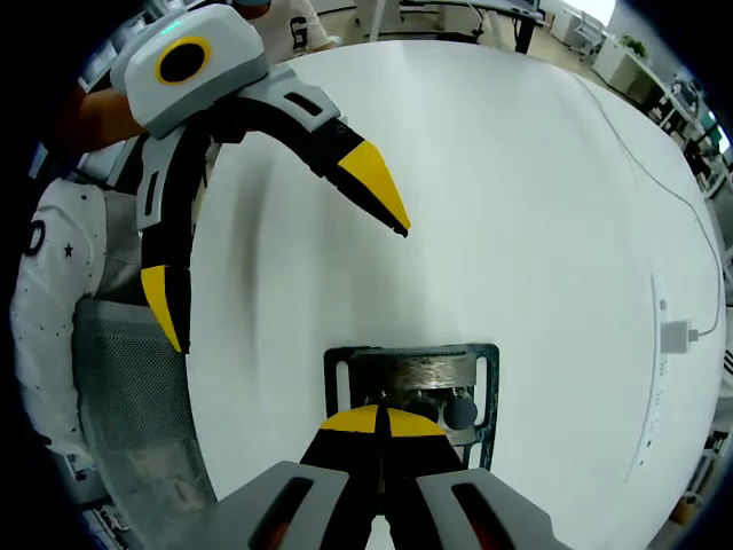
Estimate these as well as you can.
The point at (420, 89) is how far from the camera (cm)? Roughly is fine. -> 22 centimetres
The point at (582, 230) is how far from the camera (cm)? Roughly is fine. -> 18 centimetres
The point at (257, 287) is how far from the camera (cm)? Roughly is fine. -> 21 centimetres
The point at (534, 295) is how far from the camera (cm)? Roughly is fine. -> 18 centimetres
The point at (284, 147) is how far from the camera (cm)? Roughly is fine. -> 23 centimetres
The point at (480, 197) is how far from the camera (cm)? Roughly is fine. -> 19 centimetres
